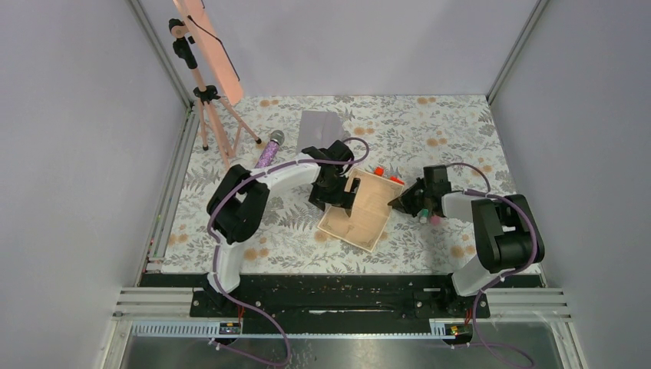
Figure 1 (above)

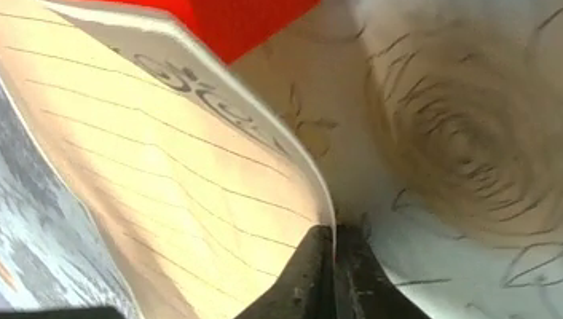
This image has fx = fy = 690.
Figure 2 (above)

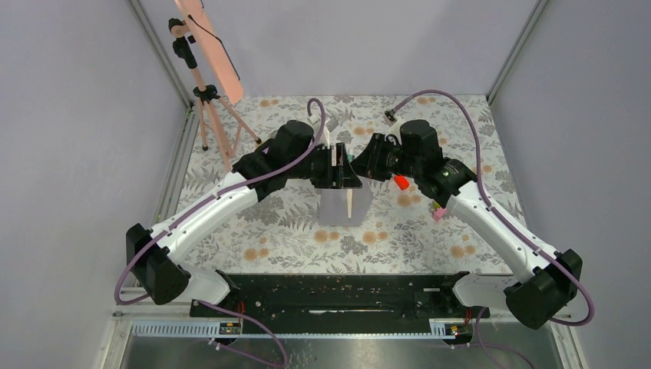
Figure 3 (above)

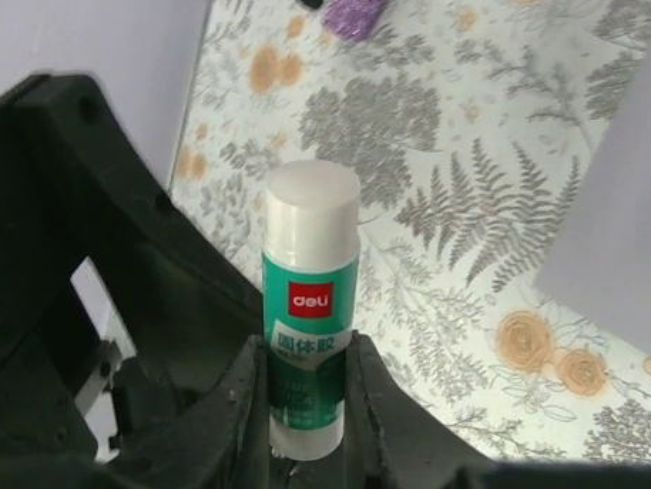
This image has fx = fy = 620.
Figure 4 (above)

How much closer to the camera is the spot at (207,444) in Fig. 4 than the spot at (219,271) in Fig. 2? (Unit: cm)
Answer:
12.8
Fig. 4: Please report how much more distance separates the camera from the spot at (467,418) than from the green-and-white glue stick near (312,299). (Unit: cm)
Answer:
30.8
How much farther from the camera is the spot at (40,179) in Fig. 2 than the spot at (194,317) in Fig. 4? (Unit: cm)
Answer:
13.9
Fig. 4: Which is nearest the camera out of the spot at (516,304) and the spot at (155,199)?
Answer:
spot at (155,199)
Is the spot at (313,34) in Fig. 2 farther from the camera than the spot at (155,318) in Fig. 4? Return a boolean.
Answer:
False
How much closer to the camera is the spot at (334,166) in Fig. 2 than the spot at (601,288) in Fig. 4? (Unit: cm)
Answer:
22.3
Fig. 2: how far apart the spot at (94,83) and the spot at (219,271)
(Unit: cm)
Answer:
6.6
